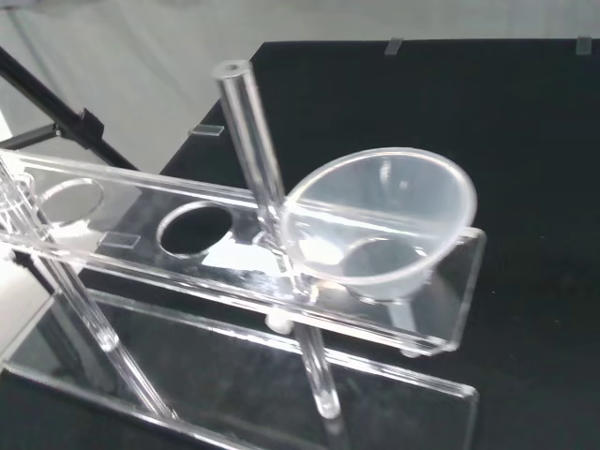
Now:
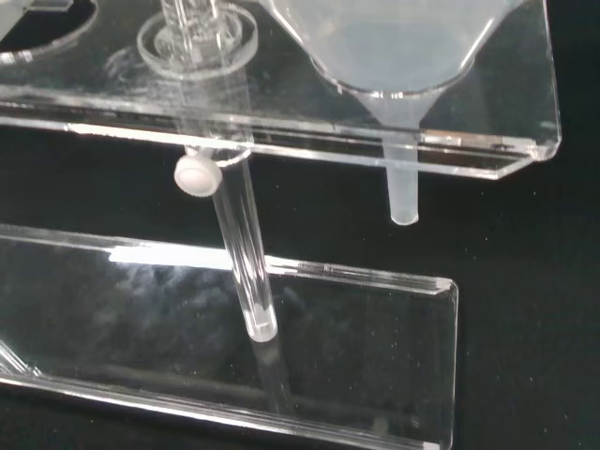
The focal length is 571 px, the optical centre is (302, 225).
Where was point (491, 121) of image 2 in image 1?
[426, 324]
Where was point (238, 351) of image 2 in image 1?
[313, 420]
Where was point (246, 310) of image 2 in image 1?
[316, 395]
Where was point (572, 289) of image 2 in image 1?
[572, 405]
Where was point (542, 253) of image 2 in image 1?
[554, 373]
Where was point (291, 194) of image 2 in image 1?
hidden
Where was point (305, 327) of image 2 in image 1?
[360, 410]
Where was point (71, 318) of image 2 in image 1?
[204, 382]
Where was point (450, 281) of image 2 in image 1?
[473, 389]
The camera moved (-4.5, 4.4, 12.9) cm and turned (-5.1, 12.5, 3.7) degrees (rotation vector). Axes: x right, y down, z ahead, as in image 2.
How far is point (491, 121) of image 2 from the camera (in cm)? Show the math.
Match in image 1: (426, 324)
Lens distortion: small
Without the rotation = (426, 324) rotated by (5.1, -12.5, -3.7) degrees = (303, 266)
Parallax in x = 303 - 491 = -188 px
Pixels from centre = 303 - 302 = 1 px
Depth = (focal length * move right - pixels from centre * move ahead) / parallax = (571 * (-4.5) - 1 * 12.9) / (-188) = (-2569.5 - 12.9) / (-188) = -2582.4 / (-188) = 13.7 cm
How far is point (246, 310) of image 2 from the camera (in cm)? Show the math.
Match in image 1: (316, 395)
Lens distortion: small
Without the rotation = (316, 395) rotated by (5.1, -12.5, -3.7) degrees = (200, 346)
Parallax in x = 200 - 246 = -46 px
Pixels from centre = 200 - 302 = -102 px
Depth = (focal length * move right - pixels from centre * move ahead) / parallax = (571 * (-4.5) - (-102) * 12.9) / (-46) = (-2569.5 - (-1315.8)) / (-46) = -1253.7 / (-46) = 27.3 cm
